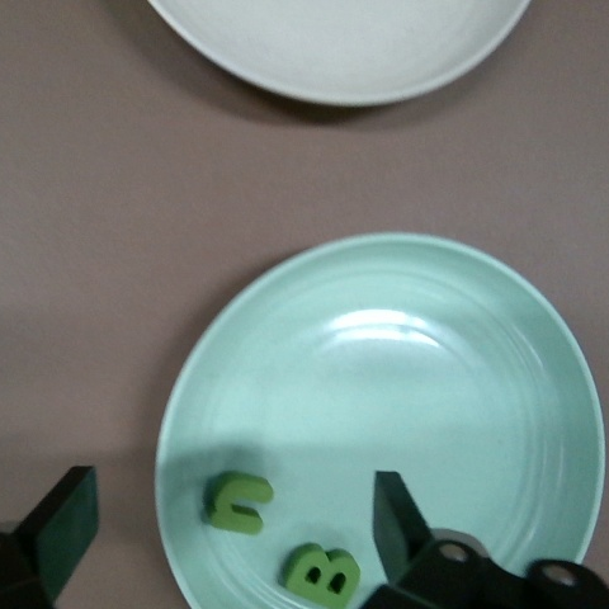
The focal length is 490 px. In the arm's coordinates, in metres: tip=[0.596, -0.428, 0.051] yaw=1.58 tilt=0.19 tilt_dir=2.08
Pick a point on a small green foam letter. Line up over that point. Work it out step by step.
Small green foam letter: at (320, 576)
Spot straight below the gripper: (224, 453)
Error right in the picture ≈ 0.040 m
Error up in the picture ≈ -0.056 m
Picture right, in the arm's axes = (cos(yaw), sin(yaw)) = (cos(1.58), sin(1.58)) = (-0.009, 1.000)
Picture up, in the arm's axes = (-sin(yaw), cos(yaw)) = (-1.000, -0.009)
Move = error right × picture right + error up × picture up = 0.040 × (-0.009, 1.000) + (-0.056) × (-1.000, -0.009) = (0.056, 0.041) m
Goal = tip + move = (0.596, -0.428) + (0.056, 0.041) = (0.652, -0.387) m
Length of the move = √(0.056² + 0.041²) = 0.069 m
Already lined up (within 0.02 m)? 0.069 ≥ 0.02, so no
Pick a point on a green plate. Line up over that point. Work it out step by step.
Green plate: at (402, 354)
Spot straight below the gripper: (224, 453)
Error right in the picture ≈ 0.083 m
Error up in the picture ≈ 0.040 m
Picture right, in the arm's axes = (cos(yaw), sin(yaw)) = (cos(1.58), sin(1.58)) = (-0.009, 1.000)
Picture up, in the arm's axes = (-sin(yaw), cos(yaw)) = (-1.000, -0.009)
Move = error right × picture right + error up × picture up = 0.083 × (-0.009, 1.000) + 0.040 × (-1.000, -0.009) = (-0.041, 0.083) m
Goal = tip + move = (0.596, -0.428) + (-0.041, 0.083) = (0.555, -0.345) m
Length of the move = √((-0.041)² + 0.083²) = 0.093 m
Already lined up (within 0.02 m)? 0.093 ≥ 0.02, so no
